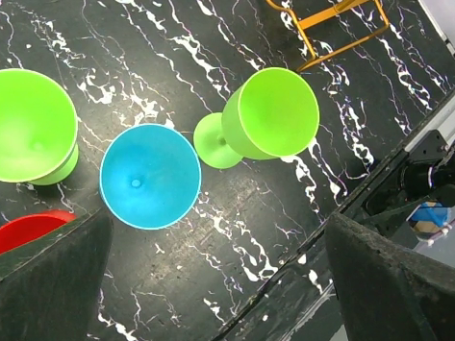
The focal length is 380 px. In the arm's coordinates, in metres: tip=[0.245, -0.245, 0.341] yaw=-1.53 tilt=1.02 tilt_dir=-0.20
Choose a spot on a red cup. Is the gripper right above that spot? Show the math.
Red cup: pixel (19, 231)
Going straight down, the gripper lands at: (138, 213)
Offset right in the picture ≈ -0.092 m
Offset up in the picture ≈ -0.014 m
Picture right, in the arm's axes = (cos(yaw), sin(yaw)) = (cos(-1.53), sin(-1.53)) = (0.041, -0.999)
Picture up, in the arm's axes = (-sin(yaw), cos(yaw)) = (0.999, 0.041)
Move = offset right * picture right + offset up * picture up = -0.092 * (0.041, -0.999) + (-0.014) * (0.999, 0.041) = (-0.018, 0.091) m
New position = tip + move = (0.245, -0.245) + (-0.018, 0.091) = (0.227, -0.154) m
Length of the move = sqrt((-0.018)^2 + 0.091^2) = 0.093 m
Lined up (within 0.02 m)? 0.093 >= 0.02, so no
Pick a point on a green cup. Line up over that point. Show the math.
Green cup: pixel (14, 123)
Going straight down, the gripper lands at: (138, 213)
Offset right in the picture ≈ -0.106 m
Offset up in the picture ≈ 0.077 m
Picture right, in the arm's axes = (cos(yaw), sin(yaw)) = (cos(-1.53), sin(-1.53)) = (0.041, -0.999)
Picture up, in the arm's axes = (-sin(yaw), cos(yaw)) = (0.999, 0.041)
Move = offset right * picture right + offset up * picture up = -0.106 * (0.041, -0.999) + 0.077 * (0.999, 0.041) = (0.073, 0.109) m
New position = tip + move = (0.245, -0.245) + (0.073, 0.109) = (0.318, -0.136) m
Length of the move = sqrt(0.073^2 + 0.109^2) = 0.131 m
Lined up to begin with (within 0.02 m)? 0.131 >= 0.02, so no
